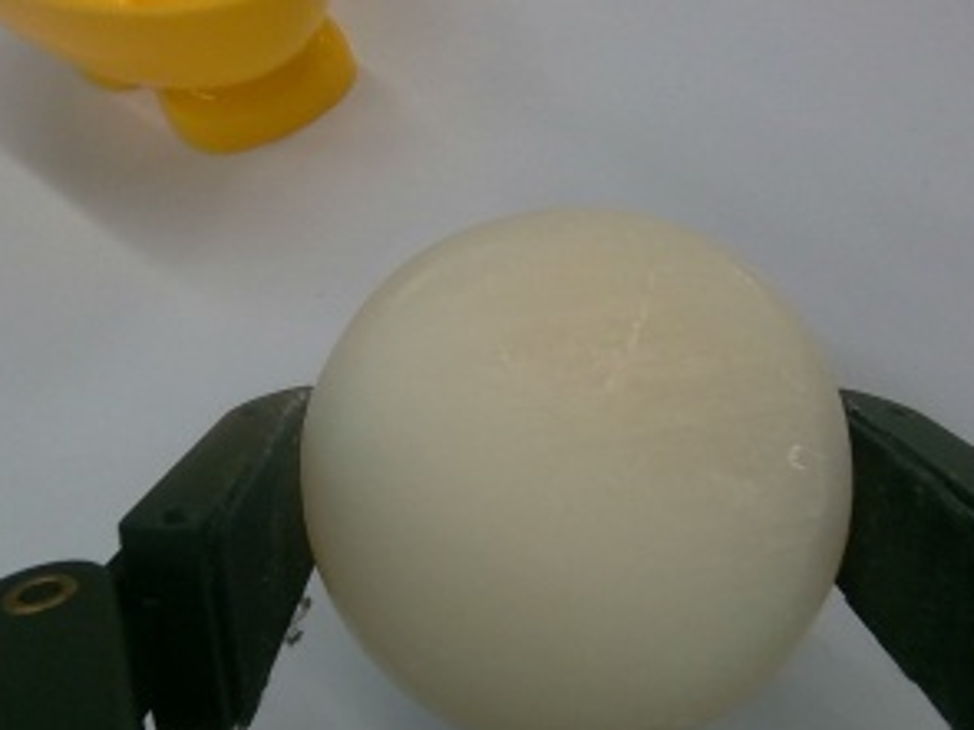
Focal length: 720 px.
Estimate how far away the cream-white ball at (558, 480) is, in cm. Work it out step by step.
True size ≈ 6.3 cm
Endpoints: (305, 480), (850, 480)
Size in pixels = 850 - 305 = 545 px
Depth = focal length × true size / size in pixels = 720 × 6.3 / 545 = 8.3 cm
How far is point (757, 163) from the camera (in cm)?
17.4
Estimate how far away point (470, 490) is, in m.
0.078
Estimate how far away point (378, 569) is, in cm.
8.1
